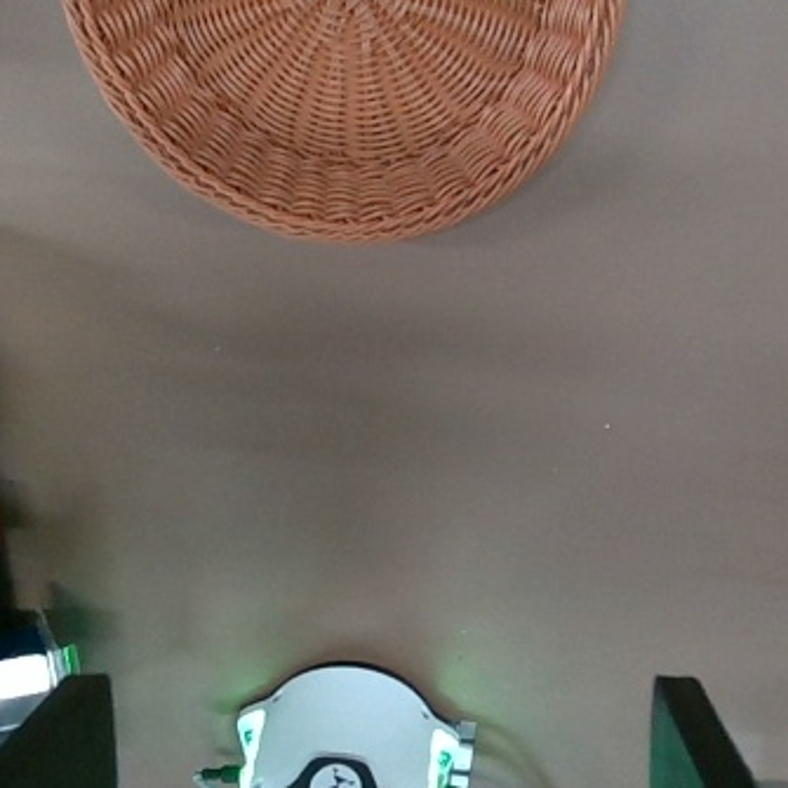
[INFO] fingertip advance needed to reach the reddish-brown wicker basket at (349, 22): 39.5 cm
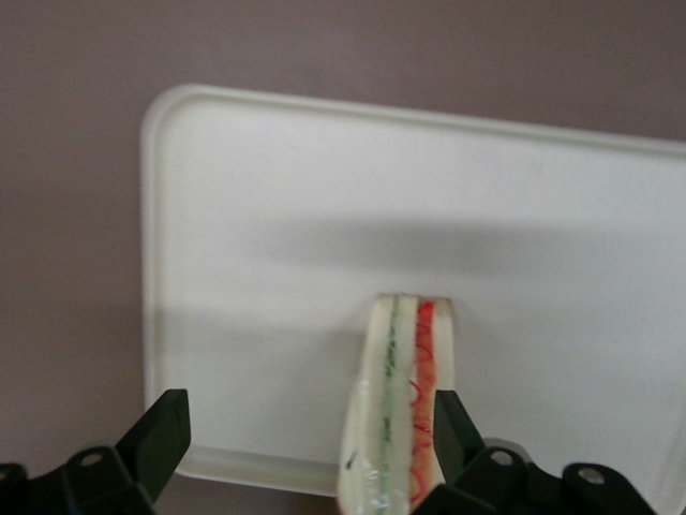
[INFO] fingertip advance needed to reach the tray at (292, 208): 10.4 cm
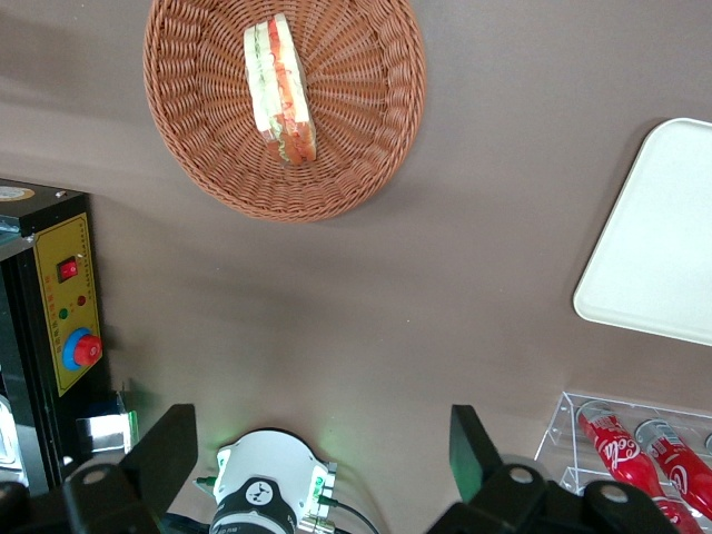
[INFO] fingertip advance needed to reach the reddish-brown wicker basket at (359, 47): 35.4 cm
